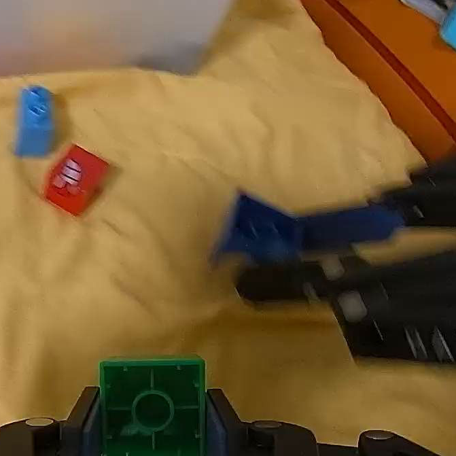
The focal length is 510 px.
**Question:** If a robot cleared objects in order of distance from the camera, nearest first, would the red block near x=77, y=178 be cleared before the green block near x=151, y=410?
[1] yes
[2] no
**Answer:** [2] no

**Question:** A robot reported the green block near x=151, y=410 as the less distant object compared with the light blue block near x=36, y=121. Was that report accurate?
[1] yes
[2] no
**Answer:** [1] yes

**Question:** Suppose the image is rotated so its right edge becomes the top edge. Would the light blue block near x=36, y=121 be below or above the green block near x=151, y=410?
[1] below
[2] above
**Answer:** [1] below

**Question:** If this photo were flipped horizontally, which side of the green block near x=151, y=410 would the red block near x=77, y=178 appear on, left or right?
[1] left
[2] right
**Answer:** [2] right

